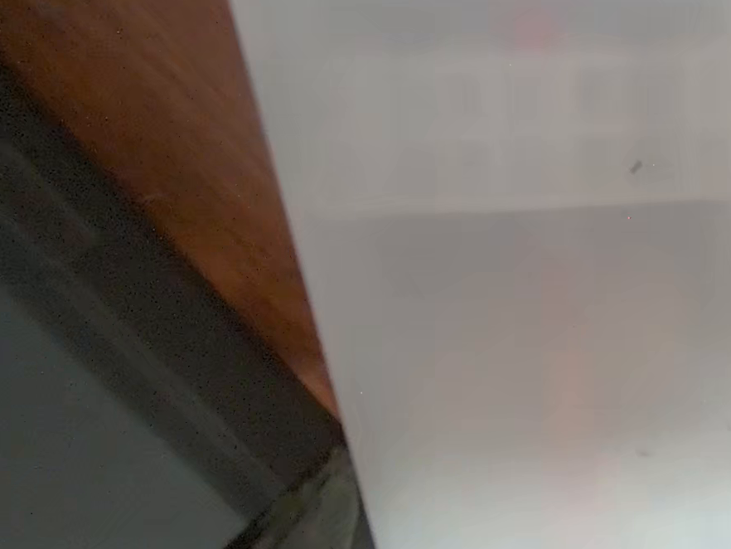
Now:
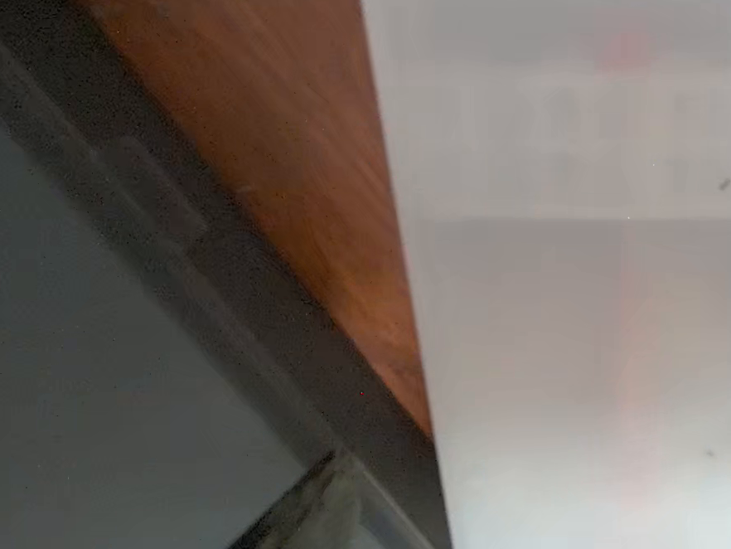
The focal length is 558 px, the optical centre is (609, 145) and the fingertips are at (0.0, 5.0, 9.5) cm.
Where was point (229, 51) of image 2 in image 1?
[119, 49]
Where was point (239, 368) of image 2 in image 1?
[140, 388]
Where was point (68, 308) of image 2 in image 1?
out of view
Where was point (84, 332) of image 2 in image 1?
out of view
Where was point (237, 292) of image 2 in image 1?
[135, 307]
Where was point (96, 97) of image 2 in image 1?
out of view
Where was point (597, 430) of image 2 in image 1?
[533, 432]
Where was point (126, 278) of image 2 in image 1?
out of view
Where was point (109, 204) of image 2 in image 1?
out of view
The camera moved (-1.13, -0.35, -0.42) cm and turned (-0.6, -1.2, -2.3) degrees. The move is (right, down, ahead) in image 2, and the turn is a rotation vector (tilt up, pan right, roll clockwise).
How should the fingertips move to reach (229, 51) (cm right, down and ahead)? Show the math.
Same point in image 1: (119, 49)
Lens distortion: small
Without the rotation = (119, 49) rotated by (0.6, 1.2, 2.3) degrees = (143, 26)
Parallax in x = 143 − 229 = -86 px
Pixels from centre = 143 − 609 = -466 px
Depth = (focal length × move right − pixels from centre × move ahead) ÷ parallax = (558 × (-1.13) − (-466) × (-0.42)) ÷ (-86) = (-630.54 − 195.72) ÷ (-86) = -826.26 ÷ (-86) = 9.6 cm
Right of the camera = (x − centre x) × depth ÷ focal length = (229 − 609) × 9.6 ÷ 558 = -6.5 cm
Down from the camera = (y − centre y) × depth ÷ focal length = (51 − 145) × 9.6 ÷ 558 = -1.6 cm
From the fingertips = (right, down, depth) − fingertips = (-6.5, -1.6, 9.6) − (0.0, 5.0, 9.5) = (-6.5, -6.6, 0.1) cm
Is that point where the fingertips would close? no
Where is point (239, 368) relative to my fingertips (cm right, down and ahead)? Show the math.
Same point in image 1: (140, 388)
Lens distortion: small
Without the rotation = (140, 388) rotated by (0.6, 1.2, 2.3) degrees = (153, 359)
Parallax in x = 153 − 239 = -86 px
Pixels from centre = 153 − 609 = -456 px
Depth = (focal length × move right − pixels from centre × move ahead) ÷ parallax = (558 × (-1.13) − (-456) × (-0.42)) ÷ (-86) = (-630.54 − 191.52) ÷ (-86) = -822.06 ÷ (-86) = 9.6 cm
Right of the camera ≈ -6.3 cm
Down from the camera ≈ 3.6 cm
From the fingertips = (right, down, depth) − fingertips = (-6.3, 3.6, 9.6) − (0.0, 5.0, 9.5) = (-6.3, -1.4, 0.1) cm
Is that point where the fingertips would close? no
